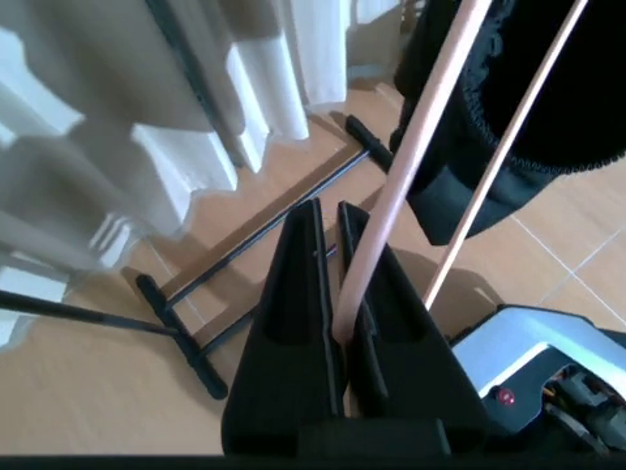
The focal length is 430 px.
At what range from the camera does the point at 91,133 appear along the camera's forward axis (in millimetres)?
766

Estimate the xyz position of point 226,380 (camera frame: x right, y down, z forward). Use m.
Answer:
(-0.225, 0.376, 1.093)

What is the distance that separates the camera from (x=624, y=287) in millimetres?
1105

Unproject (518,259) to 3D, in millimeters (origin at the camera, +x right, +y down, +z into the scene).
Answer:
(538, 63, 1139)

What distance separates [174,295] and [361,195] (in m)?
0.589

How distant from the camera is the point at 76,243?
39.05 inches

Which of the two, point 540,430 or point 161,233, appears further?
point 161,233

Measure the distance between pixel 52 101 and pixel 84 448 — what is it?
2.886ft

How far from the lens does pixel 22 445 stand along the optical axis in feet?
3.517

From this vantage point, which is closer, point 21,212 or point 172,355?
point 21,212

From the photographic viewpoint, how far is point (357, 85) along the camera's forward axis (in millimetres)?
1328

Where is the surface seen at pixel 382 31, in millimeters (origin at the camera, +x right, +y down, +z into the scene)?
(190, -557, 1177)

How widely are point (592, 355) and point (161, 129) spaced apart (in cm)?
97.3

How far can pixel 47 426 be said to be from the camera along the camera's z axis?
1.089 meters

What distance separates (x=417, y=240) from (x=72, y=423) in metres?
1.034

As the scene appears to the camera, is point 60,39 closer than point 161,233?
Yes

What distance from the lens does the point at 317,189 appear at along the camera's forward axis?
1216 millimetres

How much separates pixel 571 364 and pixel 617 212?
55.8cm

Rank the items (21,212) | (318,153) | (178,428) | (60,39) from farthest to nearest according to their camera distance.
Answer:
(318,153) > (178,428) > (21,212) > (60,39)

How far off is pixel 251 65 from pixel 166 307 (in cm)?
65.5

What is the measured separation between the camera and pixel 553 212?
46.11 inches

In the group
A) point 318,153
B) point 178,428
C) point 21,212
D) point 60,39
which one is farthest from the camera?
point 318,153

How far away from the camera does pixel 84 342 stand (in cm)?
114.6
